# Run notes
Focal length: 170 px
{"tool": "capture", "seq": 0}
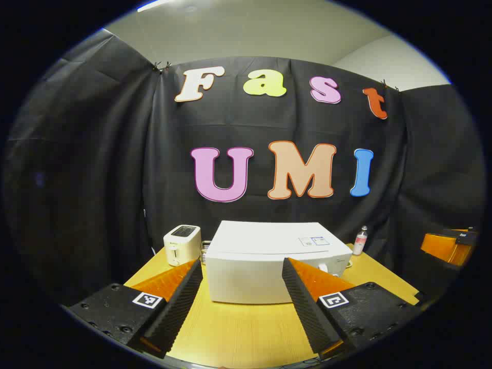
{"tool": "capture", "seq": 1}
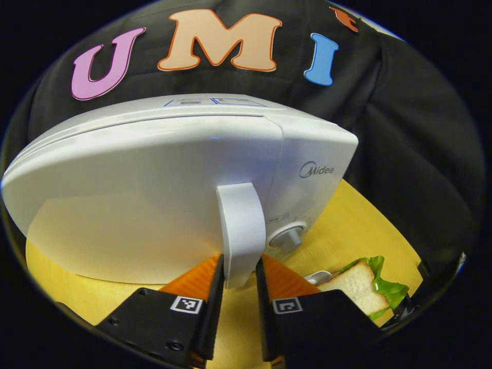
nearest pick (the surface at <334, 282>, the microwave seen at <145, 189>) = The microwave seen at <145, 189>.
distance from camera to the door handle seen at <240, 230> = 7.9 cm.
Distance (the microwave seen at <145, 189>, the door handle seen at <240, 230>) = 5.7 cm.
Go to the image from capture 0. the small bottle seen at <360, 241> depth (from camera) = 61.8 cm.
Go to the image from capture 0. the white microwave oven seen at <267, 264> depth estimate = 35.0 cm.
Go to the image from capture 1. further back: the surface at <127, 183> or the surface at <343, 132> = The surface at <343, 132>.
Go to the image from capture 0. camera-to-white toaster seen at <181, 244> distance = 58.2 cm.
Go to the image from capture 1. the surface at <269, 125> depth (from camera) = 8.1 cm.
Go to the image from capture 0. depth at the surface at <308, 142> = 75.2 cm.
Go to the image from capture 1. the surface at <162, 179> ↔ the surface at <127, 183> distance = 2.2 cm.
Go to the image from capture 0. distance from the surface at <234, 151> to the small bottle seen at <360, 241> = 81.7 cm.
